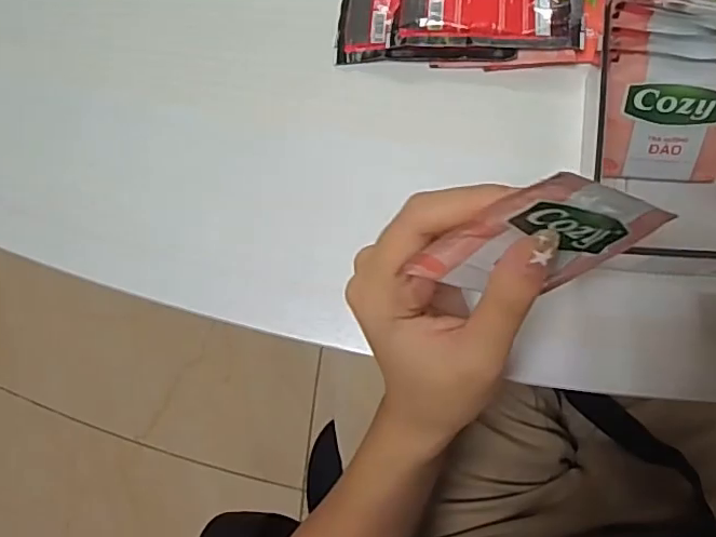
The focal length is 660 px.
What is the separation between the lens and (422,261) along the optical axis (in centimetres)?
22.2

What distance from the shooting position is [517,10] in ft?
1.002

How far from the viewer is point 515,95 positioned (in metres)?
0.313

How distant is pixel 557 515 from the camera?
436 mm

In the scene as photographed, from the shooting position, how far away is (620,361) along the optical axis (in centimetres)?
28.5

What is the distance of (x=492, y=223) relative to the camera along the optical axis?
0.201 m

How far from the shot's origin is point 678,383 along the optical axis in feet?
0.904

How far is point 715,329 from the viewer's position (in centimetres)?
28.2
